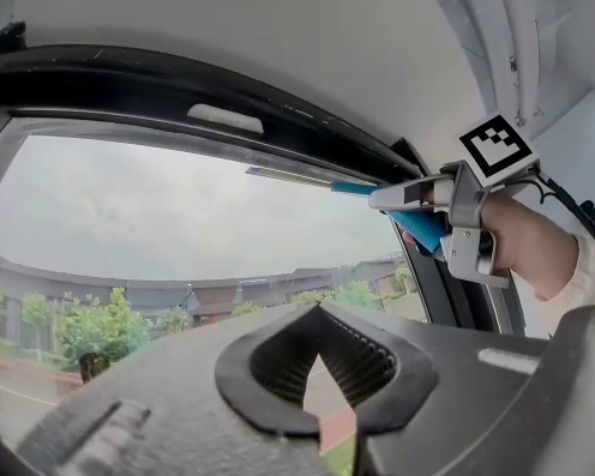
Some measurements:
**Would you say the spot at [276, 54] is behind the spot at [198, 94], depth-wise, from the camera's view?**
yes

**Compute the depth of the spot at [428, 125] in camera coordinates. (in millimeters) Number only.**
356

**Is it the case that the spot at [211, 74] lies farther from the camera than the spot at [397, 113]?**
no

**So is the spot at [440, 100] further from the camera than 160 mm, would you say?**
yes

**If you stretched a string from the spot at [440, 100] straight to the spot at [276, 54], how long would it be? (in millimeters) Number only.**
389

